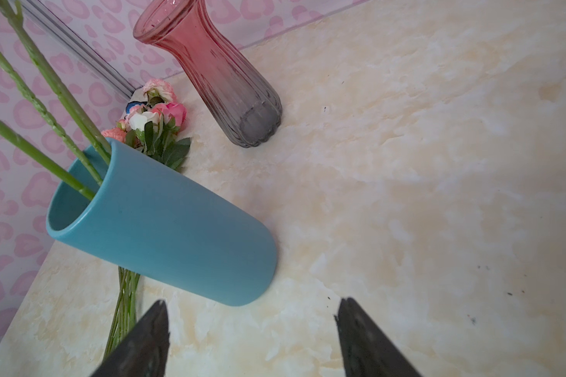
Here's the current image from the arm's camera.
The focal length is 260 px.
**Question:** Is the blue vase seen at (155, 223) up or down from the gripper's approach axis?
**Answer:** down

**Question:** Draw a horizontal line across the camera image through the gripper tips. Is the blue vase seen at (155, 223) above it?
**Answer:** yes

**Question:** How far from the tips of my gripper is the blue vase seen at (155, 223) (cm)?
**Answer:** 11

